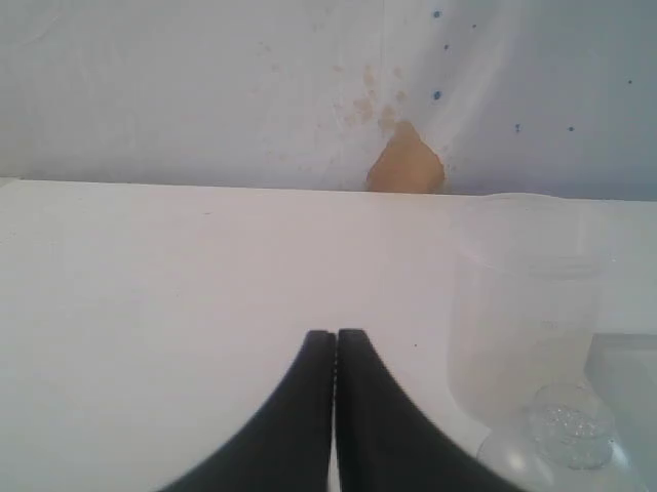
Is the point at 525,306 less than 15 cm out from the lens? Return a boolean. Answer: False
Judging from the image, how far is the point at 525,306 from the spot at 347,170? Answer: 47.6 cm.
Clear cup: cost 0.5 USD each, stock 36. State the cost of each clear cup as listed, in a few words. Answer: 0.5 USD
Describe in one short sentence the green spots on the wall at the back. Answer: The spots on the wall are dark blue, not green.
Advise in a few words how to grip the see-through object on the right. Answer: Gently, without squeezing hard
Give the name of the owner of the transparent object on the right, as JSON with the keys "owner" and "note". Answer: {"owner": null, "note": "The photo can't show who owns it."}
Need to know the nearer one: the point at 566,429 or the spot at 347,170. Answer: The point at 566,429.
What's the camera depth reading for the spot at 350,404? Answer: 8.6 cm.
